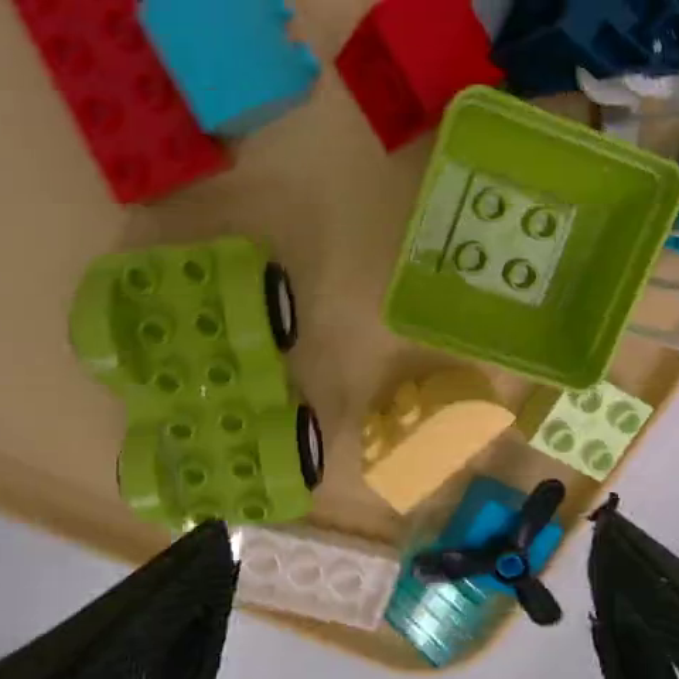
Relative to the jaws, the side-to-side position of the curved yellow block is 1 cm right.
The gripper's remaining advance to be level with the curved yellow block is 7 cm.
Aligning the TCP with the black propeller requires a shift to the right.
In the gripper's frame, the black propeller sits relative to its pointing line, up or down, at 8 cm down.
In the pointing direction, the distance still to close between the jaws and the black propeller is 7 cm.
